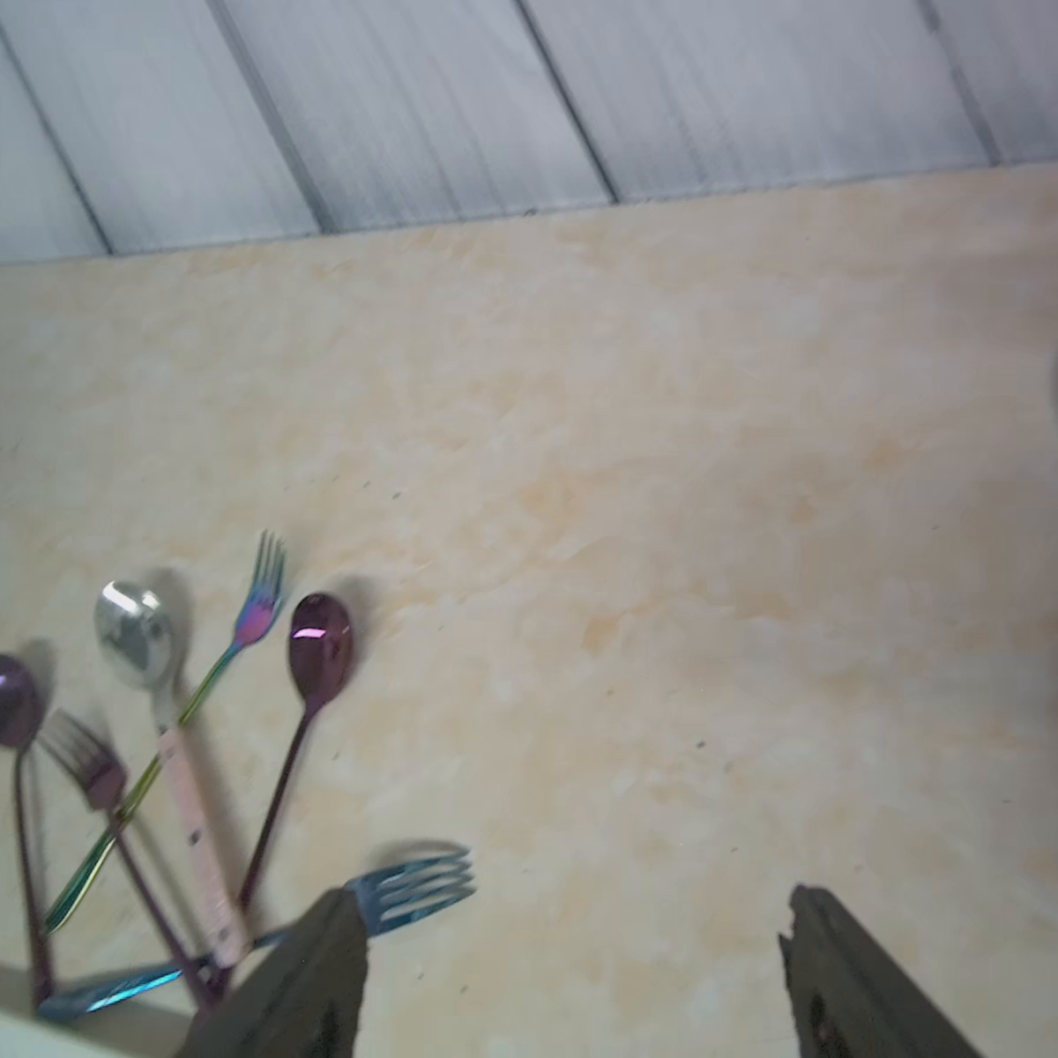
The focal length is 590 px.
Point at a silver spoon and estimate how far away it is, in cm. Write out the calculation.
Position in the image: (131, 622)
Opposite edges: (118, 581), (244, 957)
Size in pixels = √((244 - 118)² + (957 - 581)²) = 397 px
Actual size ≈ 20.1 cm
Distance = focal length · actual size / size in pixels = 590 · 20.1 / 397 = 29.9 cm
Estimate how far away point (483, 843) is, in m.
0.256
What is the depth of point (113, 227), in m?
0.536
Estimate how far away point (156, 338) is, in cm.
44.3
